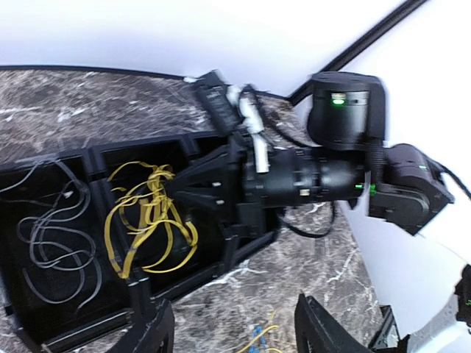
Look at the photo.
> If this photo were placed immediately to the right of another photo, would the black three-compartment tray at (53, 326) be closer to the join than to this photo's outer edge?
yes
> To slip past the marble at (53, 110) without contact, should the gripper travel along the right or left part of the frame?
right
